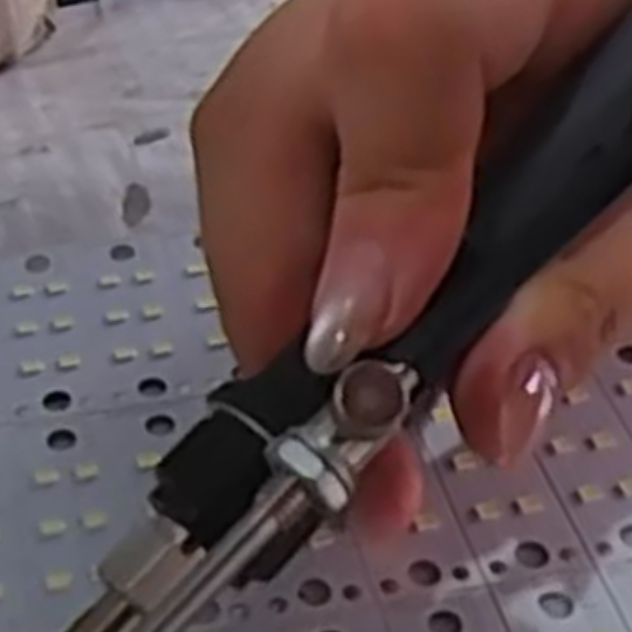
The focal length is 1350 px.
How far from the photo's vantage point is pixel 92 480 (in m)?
0.208

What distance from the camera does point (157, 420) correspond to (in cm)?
21.9

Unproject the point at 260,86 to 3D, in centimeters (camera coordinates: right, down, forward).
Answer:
(-0.8, -3.2, 18.8)

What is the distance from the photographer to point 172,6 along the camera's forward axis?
33.2 centimetres

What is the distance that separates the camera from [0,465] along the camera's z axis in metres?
0.210

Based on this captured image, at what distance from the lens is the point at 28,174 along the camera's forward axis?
26.9cm

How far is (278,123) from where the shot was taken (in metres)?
0.185

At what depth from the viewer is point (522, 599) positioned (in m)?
0.195

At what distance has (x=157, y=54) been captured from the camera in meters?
0.310

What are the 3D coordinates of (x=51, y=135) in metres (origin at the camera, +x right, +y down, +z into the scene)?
(-0.056, -0.038, 0.280)

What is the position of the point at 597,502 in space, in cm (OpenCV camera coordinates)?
(4.2, 2.8, 20.9)

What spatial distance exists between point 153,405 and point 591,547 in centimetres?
7.1

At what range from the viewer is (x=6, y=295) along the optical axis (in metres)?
0.241
